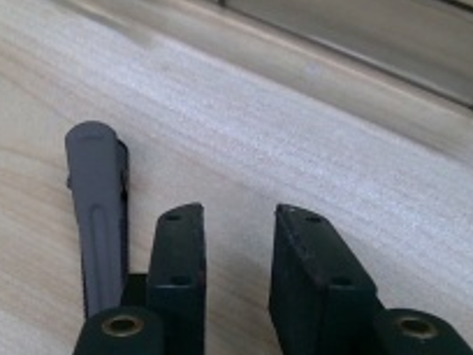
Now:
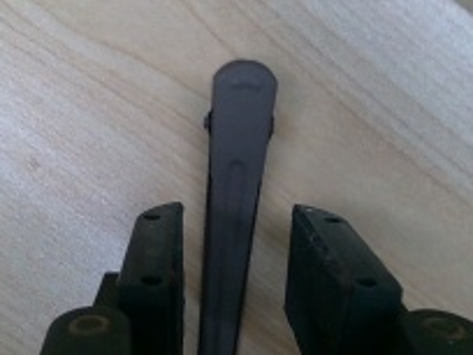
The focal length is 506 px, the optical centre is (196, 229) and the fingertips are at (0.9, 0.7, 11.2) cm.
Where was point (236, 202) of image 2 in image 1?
[103, 244]
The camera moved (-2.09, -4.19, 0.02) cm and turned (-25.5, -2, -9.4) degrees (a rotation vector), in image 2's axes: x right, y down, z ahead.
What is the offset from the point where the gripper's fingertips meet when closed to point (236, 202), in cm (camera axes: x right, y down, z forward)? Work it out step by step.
Match in image 1: (103, 244)
Lens distortion: small
Corrected for the turn = (103, 244) rotated by (25.5, 2, 9.4) degrees = (132, -9)
Disparity in y = -9 - 202 = -211 px
Pixels from centre = -9 - 229 = -238 px
Depth = (focal length * move down - pixels from centre * move ahead) / disparity = (506 * (-4.19) - (-238) * 0.02) / (-211) = (-2120.14 - (-4.76)) / (-211) = -2115.38 / (-211) = 10.0 cm
Right of the camera = (x - centre x) * depth / focal length = (236 - 196) * 10.0 / 506 = 0.8 cm
Down from the camera = (y - centre y) * depth / focal length = (202 - 229) * 10.0 / 506 = -0.5 cm
Offset = (right, down, depth) - fingertips = (0.8, -0.5, 10.0) - (0.9, 0.7, 11.2) = (-0.1, -1.2, -1.2) cm
Would closing now pinch that exact spot? maybe
